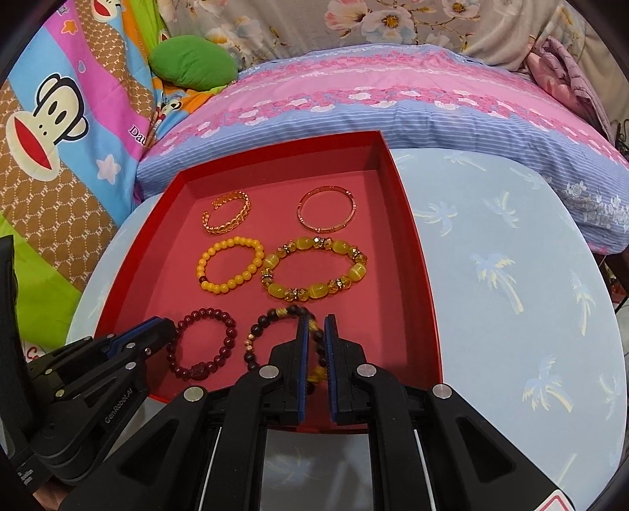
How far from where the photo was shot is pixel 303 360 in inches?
3.44

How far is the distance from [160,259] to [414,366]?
0.25 m

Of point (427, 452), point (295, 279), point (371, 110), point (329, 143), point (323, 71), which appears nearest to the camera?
point (427, 452)

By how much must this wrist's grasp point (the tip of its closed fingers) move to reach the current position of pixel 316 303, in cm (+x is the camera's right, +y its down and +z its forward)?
(-0.1, -0.9, 4.0)

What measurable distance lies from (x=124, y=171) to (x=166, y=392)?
0.43m

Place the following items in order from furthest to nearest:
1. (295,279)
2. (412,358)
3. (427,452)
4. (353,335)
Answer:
(295,279) > (353,335) > (412,358) > (427,452)

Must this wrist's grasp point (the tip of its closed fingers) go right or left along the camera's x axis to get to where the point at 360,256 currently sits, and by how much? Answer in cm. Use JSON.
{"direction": "right", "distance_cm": 3.1}

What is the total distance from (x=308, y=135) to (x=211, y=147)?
6.23 inches

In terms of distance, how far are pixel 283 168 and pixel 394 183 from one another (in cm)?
13.4

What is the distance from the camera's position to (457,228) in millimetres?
180

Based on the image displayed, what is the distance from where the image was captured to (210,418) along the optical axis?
0.202ft

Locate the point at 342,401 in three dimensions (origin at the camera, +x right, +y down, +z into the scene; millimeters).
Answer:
(9, 44, 69)

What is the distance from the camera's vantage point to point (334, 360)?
8.7 cm

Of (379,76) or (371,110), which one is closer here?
(371,110)

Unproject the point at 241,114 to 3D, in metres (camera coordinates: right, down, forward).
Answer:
(-0.137, -0.280, 0.376)

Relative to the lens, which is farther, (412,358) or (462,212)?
(462,212)

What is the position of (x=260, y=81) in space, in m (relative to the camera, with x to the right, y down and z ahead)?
(-0.163, -0.542, 0.561)

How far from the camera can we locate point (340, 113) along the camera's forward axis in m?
0.29

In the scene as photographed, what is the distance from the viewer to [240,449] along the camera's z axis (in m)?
0.04

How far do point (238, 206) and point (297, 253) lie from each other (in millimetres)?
106

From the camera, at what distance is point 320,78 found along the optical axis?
1.489 ft

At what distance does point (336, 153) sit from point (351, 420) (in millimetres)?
236

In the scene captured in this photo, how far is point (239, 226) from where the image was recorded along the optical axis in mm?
237

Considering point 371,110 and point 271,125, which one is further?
point 271,125

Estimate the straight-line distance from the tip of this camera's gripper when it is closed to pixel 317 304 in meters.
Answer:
0.04

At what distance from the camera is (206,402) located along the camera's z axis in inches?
2.51

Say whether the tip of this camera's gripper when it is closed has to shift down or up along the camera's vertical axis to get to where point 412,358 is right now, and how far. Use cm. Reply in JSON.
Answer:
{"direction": "down", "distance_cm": 1.9}
